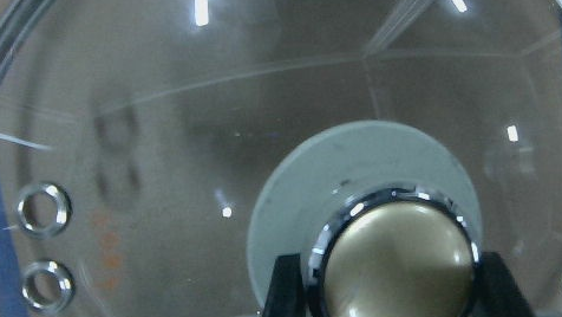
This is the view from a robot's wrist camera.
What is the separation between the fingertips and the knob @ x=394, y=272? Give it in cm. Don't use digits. Three centimetres.
